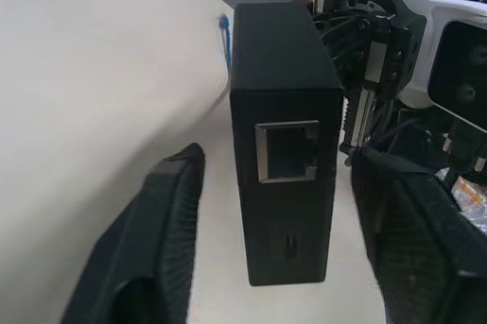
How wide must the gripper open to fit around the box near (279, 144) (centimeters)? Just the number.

2.4

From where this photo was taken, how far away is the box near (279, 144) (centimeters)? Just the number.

8.7

